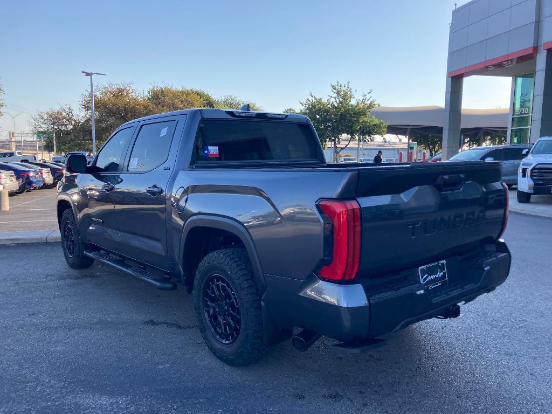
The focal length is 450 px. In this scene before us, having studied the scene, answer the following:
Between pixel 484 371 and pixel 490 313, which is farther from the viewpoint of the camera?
pixel 490 313

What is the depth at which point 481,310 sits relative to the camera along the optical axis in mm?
4664

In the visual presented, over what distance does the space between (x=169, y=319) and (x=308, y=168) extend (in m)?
2.46

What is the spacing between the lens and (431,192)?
9.70 ft

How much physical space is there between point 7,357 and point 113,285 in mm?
1980

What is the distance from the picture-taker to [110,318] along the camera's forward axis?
4.47m

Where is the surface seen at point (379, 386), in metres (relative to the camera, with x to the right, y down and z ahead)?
(0.72, 1.25, 3.16)

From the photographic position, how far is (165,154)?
4.24m

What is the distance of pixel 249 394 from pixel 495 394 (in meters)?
1.65

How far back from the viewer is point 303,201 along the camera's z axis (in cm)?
270

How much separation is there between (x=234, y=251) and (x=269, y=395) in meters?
1.02

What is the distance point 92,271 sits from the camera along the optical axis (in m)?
6.21

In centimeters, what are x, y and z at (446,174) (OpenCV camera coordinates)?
(115, -22, 307)

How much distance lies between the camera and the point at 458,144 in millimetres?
29000

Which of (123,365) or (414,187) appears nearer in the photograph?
(414,187)

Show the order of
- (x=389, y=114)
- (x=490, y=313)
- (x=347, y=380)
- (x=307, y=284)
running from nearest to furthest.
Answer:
(x=307, y=284) < (x=347, y=380) < (x=490, y=313) < (x=389, y=114)

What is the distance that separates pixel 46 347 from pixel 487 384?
3.45m

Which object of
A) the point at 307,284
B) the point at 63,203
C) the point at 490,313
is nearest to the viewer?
the point at 307,284

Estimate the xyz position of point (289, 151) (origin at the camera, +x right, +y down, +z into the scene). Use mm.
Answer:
(143, -598, 4910)

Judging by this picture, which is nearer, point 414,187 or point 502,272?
point 414,187

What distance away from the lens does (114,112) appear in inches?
1651

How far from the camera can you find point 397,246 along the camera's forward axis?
276 centimetres

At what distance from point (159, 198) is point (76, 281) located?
244 centimetres
